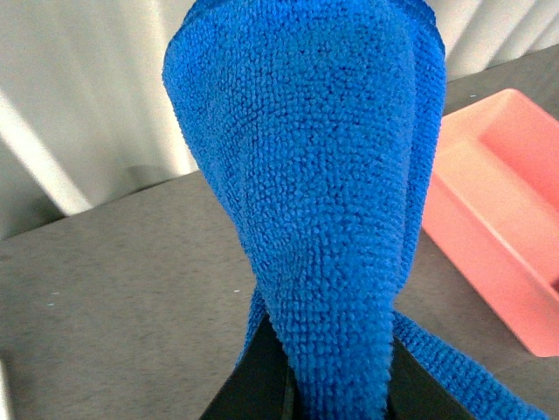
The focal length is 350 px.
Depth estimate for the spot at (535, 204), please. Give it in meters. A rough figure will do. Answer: I'd say 0.56 m.
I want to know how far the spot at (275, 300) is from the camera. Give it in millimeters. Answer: 71 mm or so.
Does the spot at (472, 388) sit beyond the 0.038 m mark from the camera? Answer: yes
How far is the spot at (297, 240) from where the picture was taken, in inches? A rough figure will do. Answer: The spot at (297, 240) sits about 3 in away.
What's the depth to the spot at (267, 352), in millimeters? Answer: Somewhere near 68 mm.
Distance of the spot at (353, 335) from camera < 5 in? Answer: yes
